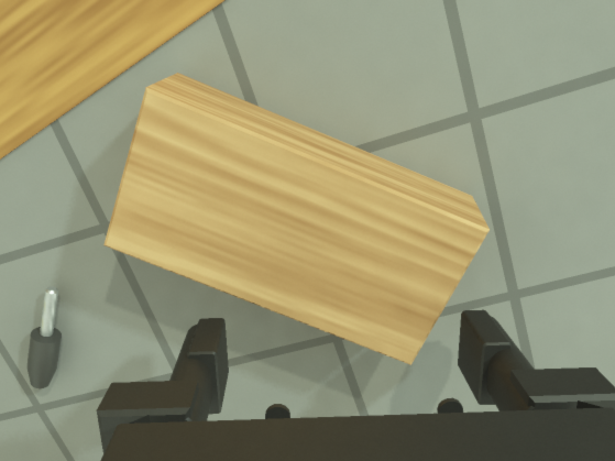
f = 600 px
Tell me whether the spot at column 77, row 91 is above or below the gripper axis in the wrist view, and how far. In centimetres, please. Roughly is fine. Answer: Target offset 7 centimetres up.
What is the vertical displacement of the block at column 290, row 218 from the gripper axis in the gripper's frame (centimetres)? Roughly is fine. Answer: Jog 4 centimetres up.
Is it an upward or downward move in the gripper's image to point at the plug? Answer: In the picture, down.
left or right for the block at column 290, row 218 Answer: I'd say left.
